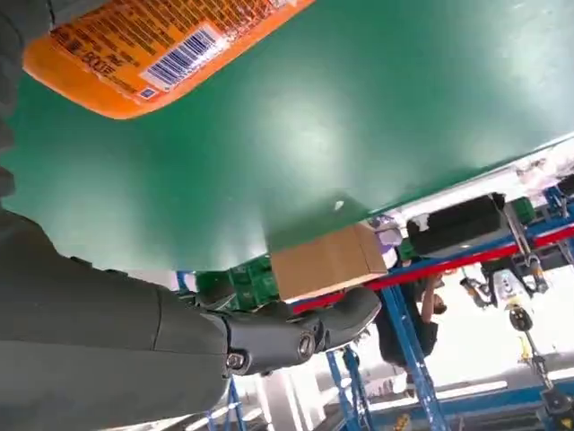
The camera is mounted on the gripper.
- camera-to-point (428, 341) distance: 8.8 feet.
- measured depth of point (269, 284): 9.3 feet.
- closer to viewer point (488, 285) vs point (423, 321): Point (423, 321).
- Distance (point (428, 341), point (488, 285)): 4.6 feet.
